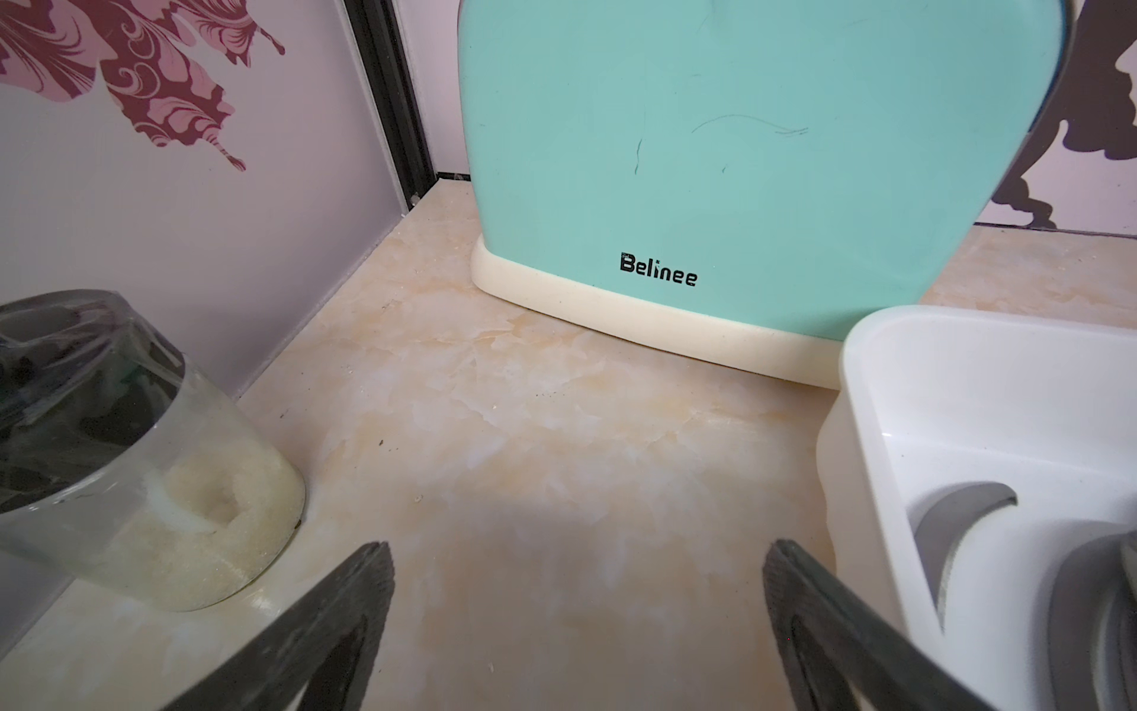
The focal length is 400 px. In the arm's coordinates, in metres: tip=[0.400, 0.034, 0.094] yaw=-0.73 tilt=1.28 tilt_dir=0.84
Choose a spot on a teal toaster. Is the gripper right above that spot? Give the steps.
Teal toaster: pixel (736, 166)
Going straight down, the gripper lands at: (573, 648)
Offset right in the image ≈ 0.069 m
Offset up in the image ≈ 0.136 m
Image right, in the arm's axes = (cos(yaw), sin(yaw)) = (cos(-0.73), sin(-0.73)) = (0.745, -0.667)
Image up, in the arm's axes = (-sin(yaw), cos(yaw)) = (0.667, 0.745)
Move = offset right × image right + offset up × image up = 0.069 × (0.745, -0.667) + 0.136 × (0.667, 0.745) = (0.142, 0.055) m
Target = tip + move = (0.400, 0.034) + (0.142, 0.055) = (0.542, 0.089) m
Distance to move = √(0.142² + 0.055²) = 0.152 m
Lined up (within 0.02 m)? 0.152 ≥ 0.02, so no
